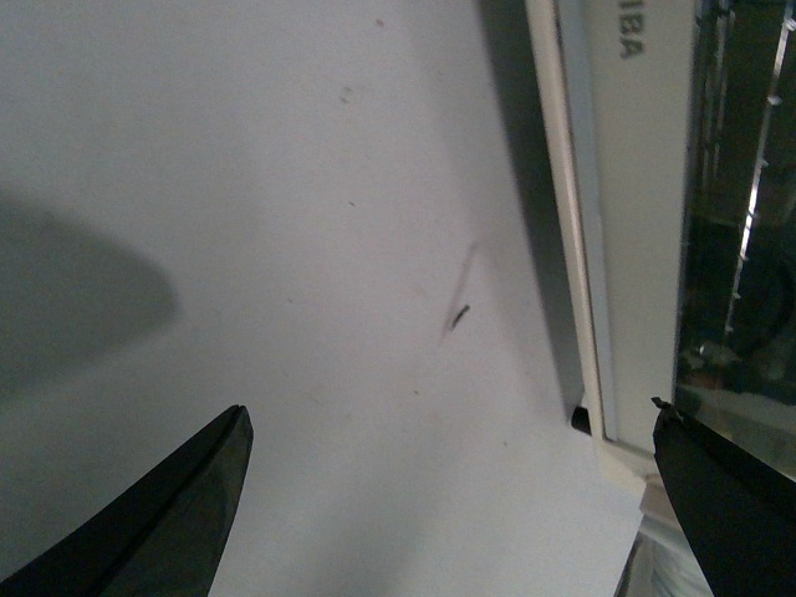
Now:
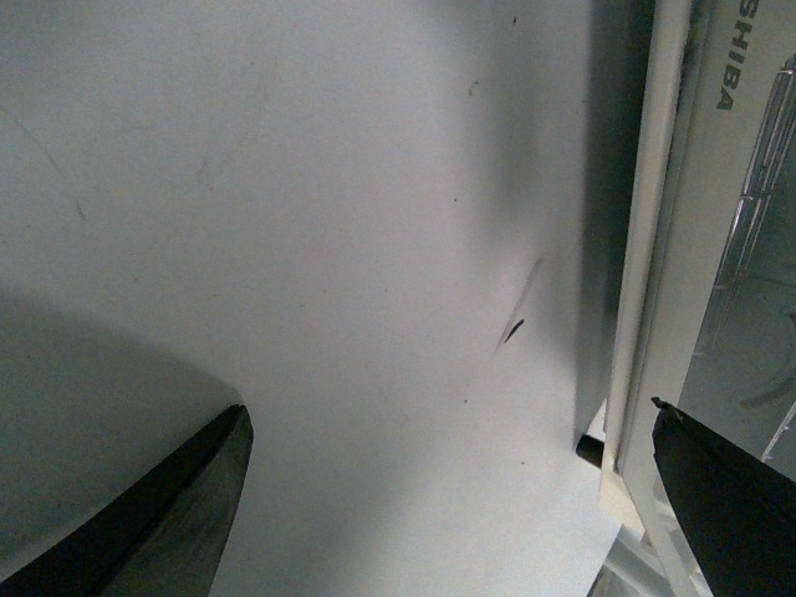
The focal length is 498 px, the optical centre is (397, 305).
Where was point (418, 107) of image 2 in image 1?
[285, 124]
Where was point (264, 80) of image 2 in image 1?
[102, 129]
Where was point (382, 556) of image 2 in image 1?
[353, 551]
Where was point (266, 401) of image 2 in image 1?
[178, 420]
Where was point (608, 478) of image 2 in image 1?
[601, 446]
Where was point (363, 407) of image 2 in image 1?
[293, 412]
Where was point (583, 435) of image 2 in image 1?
[577, 407]
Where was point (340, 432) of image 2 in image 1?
[271, 439]
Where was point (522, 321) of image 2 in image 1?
[468, 307]
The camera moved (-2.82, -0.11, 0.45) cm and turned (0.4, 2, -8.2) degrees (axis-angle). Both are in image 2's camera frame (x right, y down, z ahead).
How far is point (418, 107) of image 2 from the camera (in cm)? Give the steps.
Same point in image 1: (285, 124)
Lens distortion: small
Without the rotation = (285, 124) rotated by (-0.4, -2, 8.2) degrees = (294, 111)
Parallax in x = 294 - 418 = -124 px
Pixels from centre = 294 - 397 = -103 px
Depth = (focal length * move right - pixels from centre * move ahead) / parallax = (498 * (-2.82) - (-103) * 0.45) / (-124) = (-1404.36 - (-46.35)) / (-124) = -1358.01 / (-124) = 11.0 cm
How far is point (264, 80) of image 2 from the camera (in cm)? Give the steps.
Same point in image 1: (102, 129)
Lens distortion: small
Without the rotation = (102, 129) rotated by (-0.4, -2, 8.2) degrees = (108, 87)
Parallax in x = 108 - 264 = -156 px
Pixels from centre = 108 - 397 = -289 px
Depth = (focal length * move right - pixels from centre * move ahead) / parallax = (498 * (-2.82) - (-289) * 0.45) / (-156) = (-1404.36 - (-130.05)) / (-156) = -1274.31 / (-156) = 8.2 cm
